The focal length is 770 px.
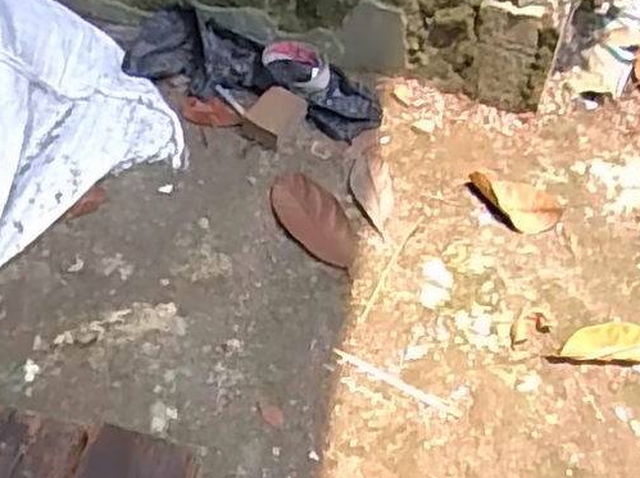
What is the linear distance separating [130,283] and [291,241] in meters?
0.18

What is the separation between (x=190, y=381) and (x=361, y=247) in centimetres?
24.4

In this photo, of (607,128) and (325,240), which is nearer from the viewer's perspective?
(325,240)

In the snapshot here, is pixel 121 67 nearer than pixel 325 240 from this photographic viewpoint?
No

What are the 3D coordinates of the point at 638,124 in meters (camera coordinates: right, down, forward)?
(0.422, -0.152, 1.021)

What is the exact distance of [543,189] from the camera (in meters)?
0.95

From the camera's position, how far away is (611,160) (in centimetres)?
98.2

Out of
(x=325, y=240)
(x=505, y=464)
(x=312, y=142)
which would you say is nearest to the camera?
(x=505, y=464)

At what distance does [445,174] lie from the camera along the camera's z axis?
960mm

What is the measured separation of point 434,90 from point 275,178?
263 mm

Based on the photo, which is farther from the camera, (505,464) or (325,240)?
(325,240)

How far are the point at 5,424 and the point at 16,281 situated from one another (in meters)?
0.45

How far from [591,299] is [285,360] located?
0.35 meters

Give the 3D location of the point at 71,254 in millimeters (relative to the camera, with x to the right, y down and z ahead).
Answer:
(-273, 17, 854)

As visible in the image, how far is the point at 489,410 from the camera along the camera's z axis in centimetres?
77.7

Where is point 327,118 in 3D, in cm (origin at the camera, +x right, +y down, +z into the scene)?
(1.0, -15.4, 98.9)

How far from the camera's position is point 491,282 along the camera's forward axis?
86.5cm

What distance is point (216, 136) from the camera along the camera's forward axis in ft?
3.19

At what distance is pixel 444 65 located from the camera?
1017 millimetres

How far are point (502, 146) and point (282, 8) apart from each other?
33.7cm

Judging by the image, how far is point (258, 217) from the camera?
0.91 meters

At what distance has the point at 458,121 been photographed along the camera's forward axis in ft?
3.33

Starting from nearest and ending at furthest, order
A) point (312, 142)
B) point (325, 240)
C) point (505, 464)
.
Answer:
point (505, 464) → point (325, 240) → point (312, 142)
